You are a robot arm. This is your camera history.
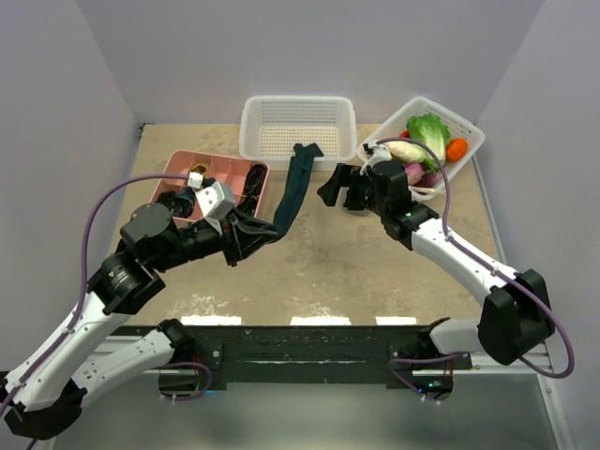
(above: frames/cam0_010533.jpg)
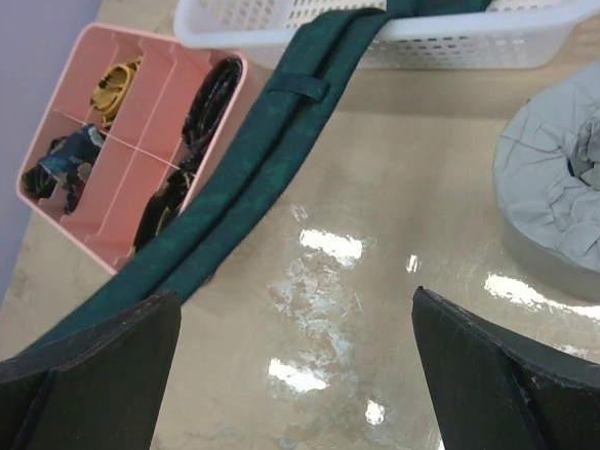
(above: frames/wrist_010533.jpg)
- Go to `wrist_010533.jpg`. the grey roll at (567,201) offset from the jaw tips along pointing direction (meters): 0.05
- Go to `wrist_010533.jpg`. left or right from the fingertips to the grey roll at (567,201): right
